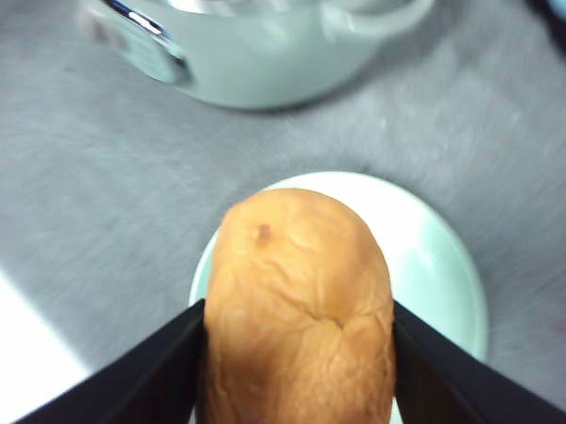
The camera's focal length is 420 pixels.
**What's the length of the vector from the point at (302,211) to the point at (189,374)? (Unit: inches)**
About 1.8 inches, straight-line.

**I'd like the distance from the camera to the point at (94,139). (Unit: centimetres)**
The depth is 36.5 centimetres.

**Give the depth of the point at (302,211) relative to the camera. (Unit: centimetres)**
It's about 10.5 centimetres away.

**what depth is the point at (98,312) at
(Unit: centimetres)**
Maybe 33.0 centimetres.

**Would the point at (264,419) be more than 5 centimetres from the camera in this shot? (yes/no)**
yes

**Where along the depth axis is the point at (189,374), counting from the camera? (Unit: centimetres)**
I'd say 10.0 centimetres.

